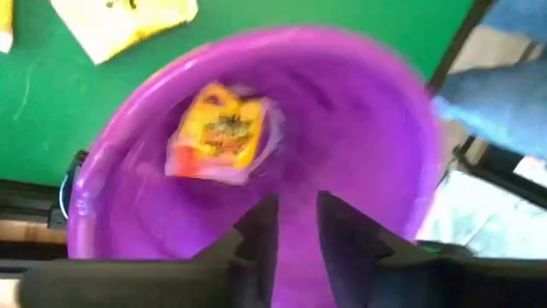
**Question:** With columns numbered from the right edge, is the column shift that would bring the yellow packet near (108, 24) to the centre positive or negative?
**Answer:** Negative

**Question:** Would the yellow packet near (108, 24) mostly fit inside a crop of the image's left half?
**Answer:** Yes

